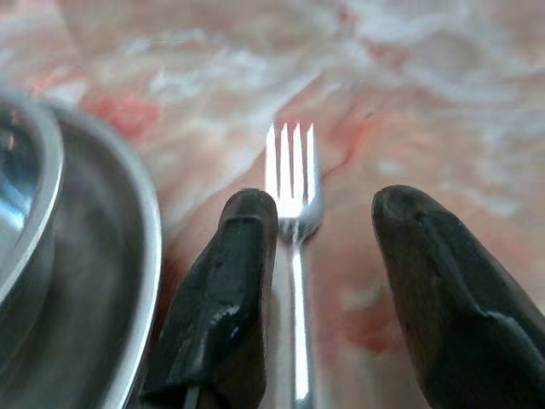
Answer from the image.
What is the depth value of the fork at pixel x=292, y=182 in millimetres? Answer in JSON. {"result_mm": 148}
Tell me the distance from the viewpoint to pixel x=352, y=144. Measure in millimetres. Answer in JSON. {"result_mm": 170}
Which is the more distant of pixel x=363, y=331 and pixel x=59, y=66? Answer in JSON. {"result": "pixel x=59, y=66"}
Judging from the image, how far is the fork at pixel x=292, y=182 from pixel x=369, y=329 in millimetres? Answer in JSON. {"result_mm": 66}
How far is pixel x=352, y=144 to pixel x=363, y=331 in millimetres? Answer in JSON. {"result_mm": 94}
